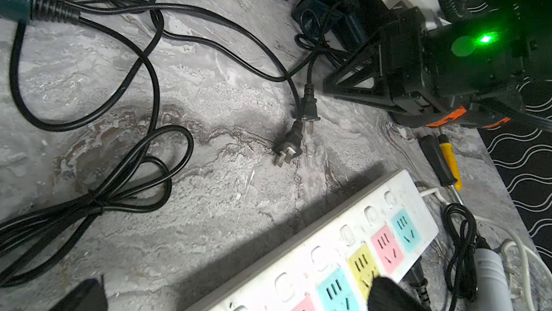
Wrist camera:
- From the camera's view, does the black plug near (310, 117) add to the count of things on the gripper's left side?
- no
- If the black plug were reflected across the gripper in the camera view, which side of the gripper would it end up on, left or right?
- left
